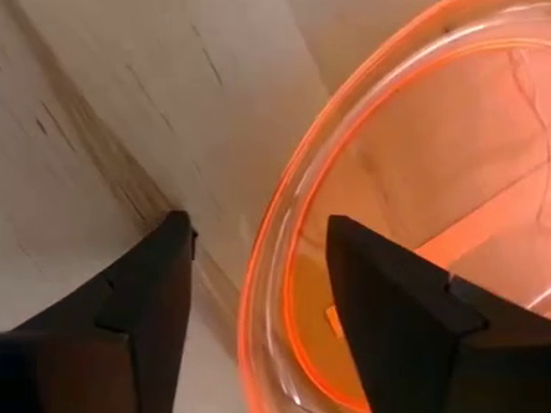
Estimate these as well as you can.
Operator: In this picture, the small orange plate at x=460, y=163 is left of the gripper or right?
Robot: Right, that's it.
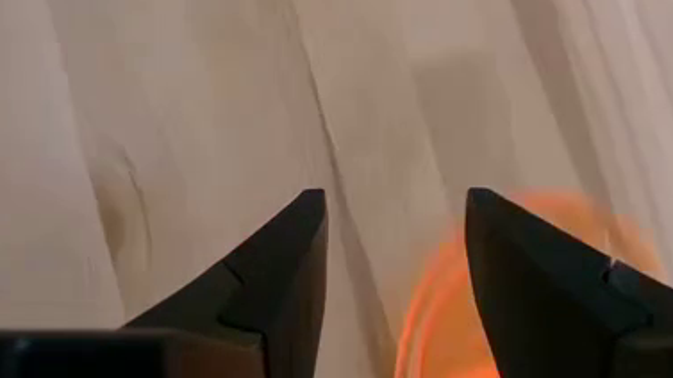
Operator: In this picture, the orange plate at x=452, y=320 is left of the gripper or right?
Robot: Right, that's it.
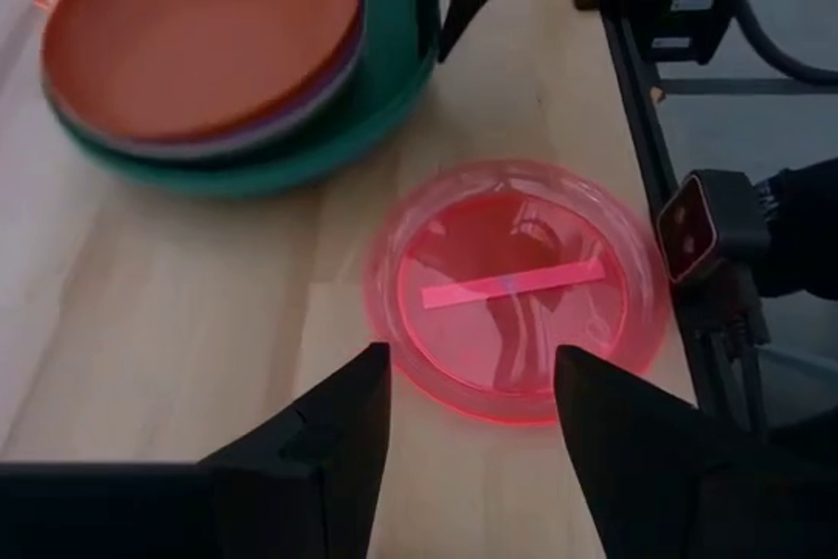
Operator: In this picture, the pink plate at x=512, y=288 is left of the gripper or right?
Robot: Right, that's it.
